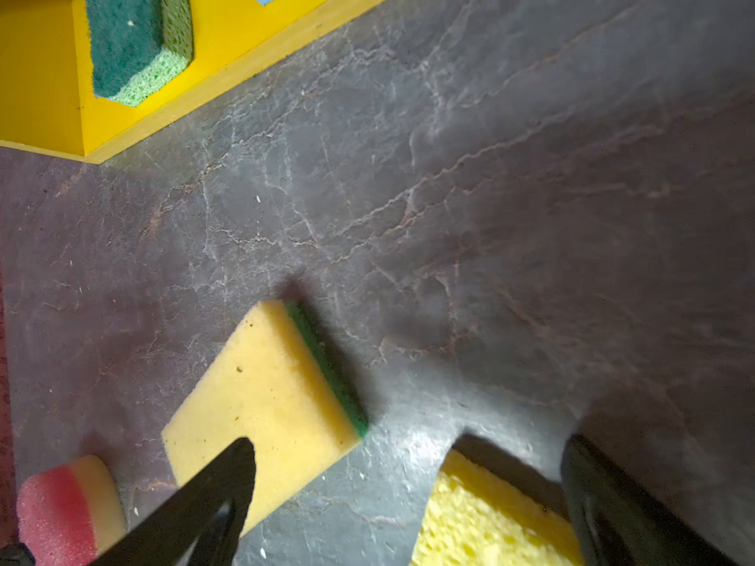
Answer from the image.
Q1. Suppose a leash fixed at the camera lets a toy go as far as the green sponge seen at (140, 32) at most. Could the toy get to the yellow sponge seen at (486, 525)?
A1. yes

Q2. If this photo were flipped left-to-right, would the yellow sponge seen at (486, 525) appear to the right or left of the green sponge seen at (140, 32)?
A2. left

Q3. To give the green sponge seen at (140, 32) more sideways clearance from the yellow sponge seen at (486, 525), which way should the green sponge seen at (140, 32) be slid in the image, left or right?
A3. left

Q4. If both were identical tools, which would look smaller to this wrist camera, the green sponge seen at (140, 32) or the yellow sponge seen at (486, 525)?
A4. the green sponge

